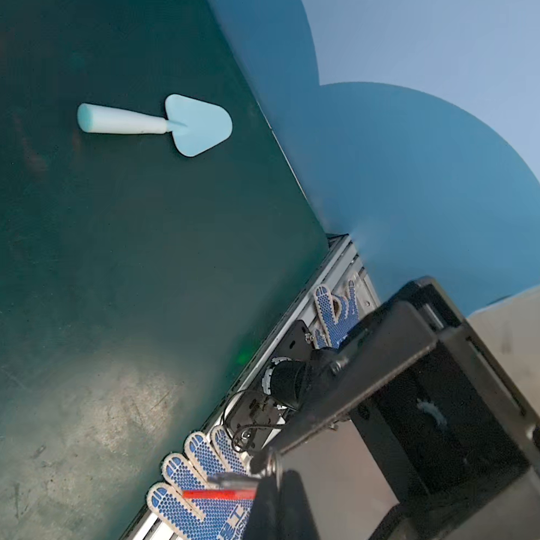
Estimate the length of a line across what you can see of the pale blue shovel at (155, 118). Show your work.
Actual size ≈ 16.0 cm
Edges: (103, 106), (228, 136)
Size in the image = √((228 − 103)² + (136 − 106)²) = 129 px
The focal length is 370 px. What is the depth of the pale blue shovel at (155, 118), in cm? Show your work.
Depth = focal length × actual size / size in the image = 370 × 16.0 / 129 = 45.9 cm
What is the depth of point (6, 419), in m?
0.325
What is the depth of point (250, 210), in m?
0.550
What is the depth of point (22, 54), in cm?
36.0
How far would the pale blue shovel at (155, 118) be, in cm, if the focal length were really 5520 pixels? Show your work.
Depth = focal length × actual size / size in the image = 5520 × 16.0 / 129 = 684.7 cm
